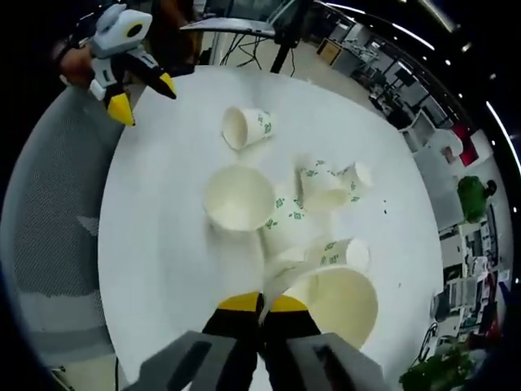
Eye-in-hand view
foreground pick, the table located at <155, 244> vs the lifted cup located at <342, 303> - The lifted cup
grip width for the upright cup located at <238, 198> - 2.8 inches
